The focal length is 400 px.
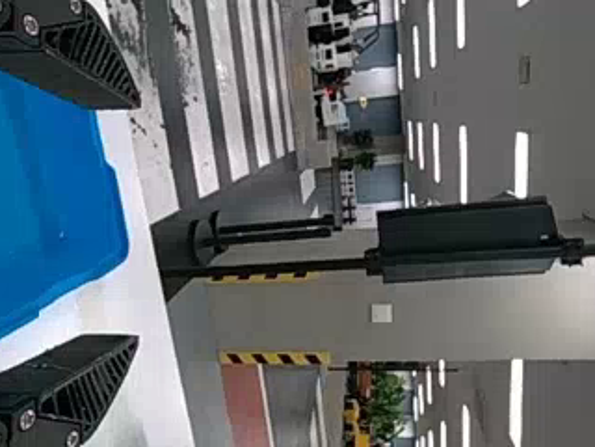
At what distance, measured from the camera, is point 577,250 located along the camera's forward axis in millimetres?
1580

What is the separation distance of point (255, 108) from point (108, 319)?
400.9 centimetres

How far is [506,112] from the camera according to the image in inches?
173.91

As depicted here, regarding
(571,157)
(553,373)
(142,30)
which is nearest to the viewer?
(142,30)

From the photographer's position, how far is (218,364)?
9.390 ft

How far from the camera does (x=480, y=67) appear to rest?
204.62 inches

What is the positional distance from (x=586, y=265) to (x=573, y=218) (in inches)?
39.53

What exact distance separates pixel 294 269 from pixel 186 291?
95.6 cm

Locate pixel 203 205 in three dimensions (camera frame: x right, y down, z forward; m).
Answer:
(-0.664, -0.124, 2.813)

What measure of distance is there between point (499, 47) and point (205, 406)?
4641mm

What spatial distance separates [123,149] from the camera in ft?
2.086

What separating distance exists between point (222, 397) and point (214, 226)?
1238 millimetres

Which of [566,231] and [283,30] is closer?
[566,231]

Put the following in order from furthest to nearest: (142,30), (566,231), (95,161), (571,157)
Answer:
(571,157)
(566,231)
(142,30)
(95,161)

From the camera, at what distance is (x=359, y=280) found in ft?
8.399

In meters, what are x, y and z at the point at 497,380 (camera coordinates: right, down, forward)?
(2.537, 2.005, 5.179)

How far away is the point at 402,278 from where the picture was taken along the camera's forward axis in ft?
6.064

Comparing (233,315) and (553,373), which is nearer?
(233,315)

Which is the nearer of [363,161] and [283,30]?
[283,30]

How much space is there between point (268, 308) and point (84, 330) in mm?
2215

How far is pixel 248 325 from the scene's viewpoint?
274.8 centimetres

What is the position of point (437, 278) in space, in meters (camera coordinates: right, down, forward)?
(0.634, 0.249, 1.845)

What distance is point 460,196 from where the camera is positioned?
21.282 ft
